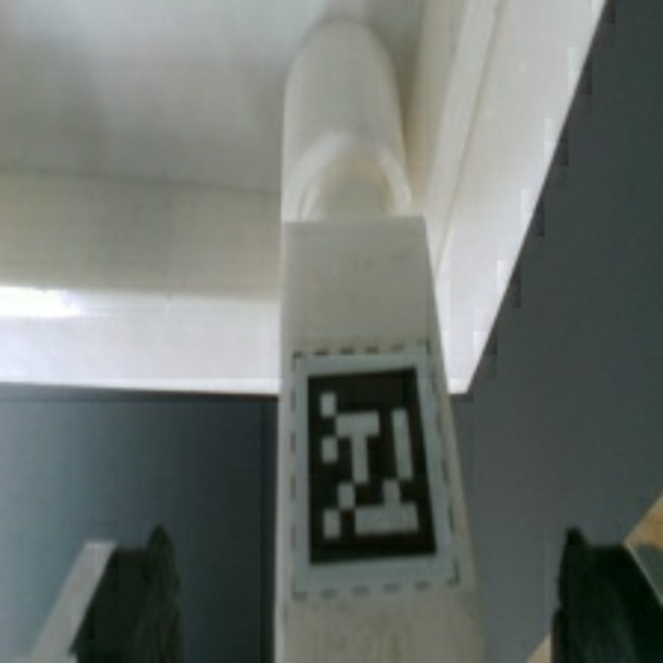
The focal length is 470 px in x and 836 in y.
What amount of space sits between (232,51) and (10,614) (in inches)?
11.57

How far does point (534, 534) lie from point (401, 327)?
0.237 m

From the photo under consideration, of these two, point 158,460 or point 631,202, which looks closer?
point 631,202

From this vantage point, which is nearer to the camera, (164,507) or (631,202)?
(631,202)

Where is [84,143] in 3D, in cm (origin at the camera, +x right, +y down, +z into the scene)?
(-7.2, -2.9, 13.4)

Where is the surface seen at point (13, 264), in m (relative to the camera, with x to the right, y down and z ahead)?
(-0.087, -0.009, 0.126)

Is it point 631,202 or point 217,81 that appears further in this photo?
point 631,202

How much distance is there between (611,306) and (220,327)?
0.492 ft

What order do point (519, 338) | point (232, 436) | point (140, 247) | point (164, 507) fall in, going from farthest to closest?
point (164, 507)
point (232, 436)
point (519, 338)
point (140, 247)

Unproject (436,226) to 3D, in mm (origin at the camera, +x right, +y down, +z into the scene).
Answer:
(26, -14, 120)

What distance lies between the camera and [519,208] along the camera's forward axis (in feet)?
0.388

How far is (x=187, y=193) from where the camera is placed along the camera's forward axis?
0.465 feet

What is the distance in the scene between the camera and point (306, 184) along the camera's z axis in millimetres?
110

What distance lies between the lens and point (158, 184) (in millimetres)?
142

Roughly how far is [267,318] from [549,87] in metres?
0.078

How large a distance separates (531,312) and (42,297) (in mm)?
166

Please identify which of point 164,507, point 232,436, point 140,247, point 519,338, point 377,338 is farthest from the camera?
point 164,507

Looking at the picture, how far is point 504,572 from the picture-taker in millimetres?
303

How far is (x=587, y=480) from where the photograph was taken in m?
0.250

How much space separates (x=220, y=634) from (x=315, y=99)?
0.280m

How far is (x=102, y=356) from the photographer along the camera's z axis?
13.8cm

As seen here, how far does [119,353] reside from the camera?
137 mm

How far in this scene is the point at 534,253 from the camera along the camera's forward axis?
0.169 meters
